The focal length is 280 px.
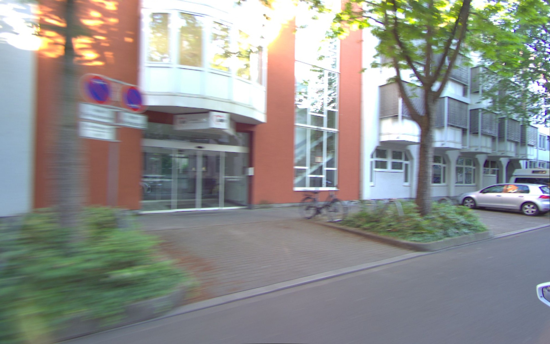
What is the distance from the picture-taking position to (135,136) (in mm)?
9105

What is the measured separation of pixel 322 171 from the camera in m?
17.1

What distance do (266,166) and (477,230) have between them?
24.5 ft

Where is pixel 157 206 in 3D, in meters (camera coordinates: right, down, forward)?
(-4.49, 1.18, 10.58)

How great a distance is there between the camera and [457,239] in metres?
7.05

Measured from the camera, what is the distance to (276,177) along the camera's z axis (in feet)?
39.9

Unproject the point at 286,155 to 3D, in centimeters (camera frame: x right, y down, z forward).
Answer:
(39, -80, 1243)

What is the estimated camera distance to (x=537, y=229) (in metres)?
9.23

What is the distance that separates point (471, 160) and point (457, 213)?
17.7 meters

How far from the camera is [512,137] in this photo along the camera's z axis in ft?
78.2

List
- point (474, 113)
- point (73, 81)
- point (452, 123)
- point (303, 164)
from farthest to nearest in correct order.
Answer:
point (474, 113), point (452, 123), point (303, 164), point (73, 81)

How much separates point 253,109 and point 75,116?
7278 millimetres

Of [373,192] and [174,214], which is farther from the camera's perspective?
[373,192]

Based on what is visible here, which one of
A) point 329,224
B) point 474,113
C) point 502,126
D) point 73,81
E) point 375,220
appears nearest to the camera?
point 73,81

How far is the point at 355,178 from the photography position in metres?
15.0

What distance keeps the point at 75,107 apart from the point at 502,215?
15.5 m

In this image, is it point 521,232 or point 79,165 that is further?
point 521,232

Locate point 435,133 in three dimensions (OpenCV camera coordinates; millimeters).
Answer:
(9933, -2446, 17684)

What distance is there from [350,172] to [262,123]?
578cm

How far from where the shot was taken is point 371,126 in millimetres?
15302

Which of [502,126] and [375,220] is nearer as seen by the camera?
[375,220]

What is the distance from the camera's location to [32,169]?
7.69 m

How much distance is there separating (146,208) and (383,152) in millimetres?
12952
